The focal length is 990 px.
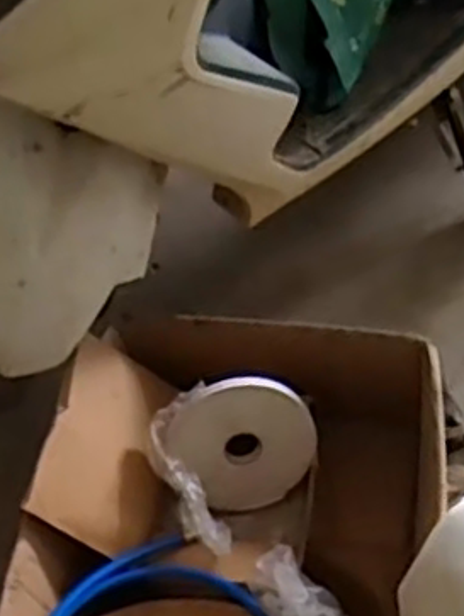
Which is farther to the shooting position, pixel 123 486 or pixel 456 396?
pixel 456 396

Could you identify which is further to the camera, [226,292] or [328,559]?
[226,292]

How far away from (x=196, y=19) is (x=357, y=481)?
1.761 ft

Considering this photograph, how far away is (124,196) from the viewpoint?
102.1 cm

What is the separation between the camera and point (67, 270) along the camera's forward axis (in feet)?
3.249

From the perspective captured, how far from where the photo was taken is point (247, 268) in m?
1.358

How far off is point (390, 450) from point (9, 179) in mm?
488

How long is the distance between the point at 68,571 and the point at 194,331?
0.292 metres

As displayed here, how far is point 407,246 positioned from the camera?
1369mm

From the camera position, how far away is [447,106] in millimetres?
1358

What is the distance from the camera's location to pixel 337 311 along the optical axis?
133.7 cm

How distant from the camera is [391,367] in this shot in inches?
41.21

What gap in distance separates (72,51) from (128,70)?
48 mm

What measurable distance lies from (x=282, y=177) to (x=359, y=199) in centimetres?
30.2

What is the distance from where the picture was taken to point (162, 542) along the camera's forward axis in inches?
40.97

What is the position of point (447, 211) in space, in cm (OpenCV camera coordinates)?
(29.8, -13.3, 137.1)

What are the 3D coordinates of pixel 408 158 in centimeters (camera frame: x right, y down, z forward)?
(24.7, -20.8, 139.4)

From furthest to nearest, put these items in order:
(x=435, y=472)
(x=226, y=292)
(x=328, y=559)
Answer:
(x=226, y=292) → (x=328, y=559) → (x=435, y=472)

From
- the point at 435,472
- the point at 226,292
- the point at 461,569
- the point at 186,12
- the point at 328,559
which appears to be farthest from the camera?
the point at 226,292

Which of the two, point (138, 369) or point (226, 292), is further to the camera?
point (226, 292)

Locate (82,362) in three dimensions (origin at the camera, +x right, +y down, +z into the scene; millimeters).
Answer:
(-156, 57, 1037)

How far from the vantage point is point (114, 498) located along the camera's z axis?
3.361ft

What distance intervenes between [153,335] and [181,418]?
0.107 metres
